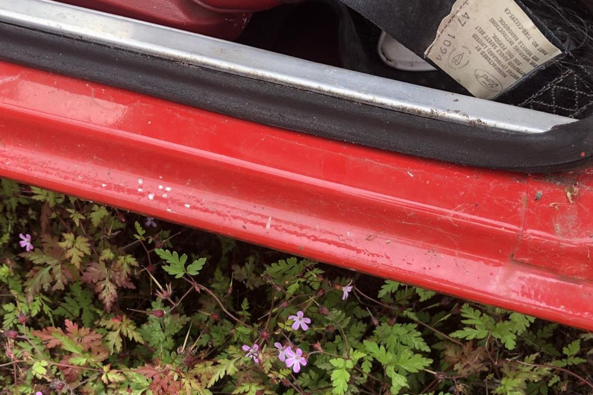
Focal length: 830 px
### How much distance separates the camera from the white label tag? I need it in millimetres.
403 mm.

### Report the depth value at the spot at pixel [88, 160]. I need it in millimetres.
400 mm.

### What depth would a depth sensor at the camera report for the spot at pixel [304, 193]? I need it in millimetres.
379 mm.

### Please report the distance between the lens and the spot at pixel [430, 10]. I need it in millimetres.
394 mm.

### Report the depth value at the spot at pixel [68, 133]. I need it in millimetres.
392 mm.

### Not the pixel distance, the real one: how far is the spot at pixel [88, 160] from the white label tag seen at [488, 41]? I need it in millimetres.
201 mm.

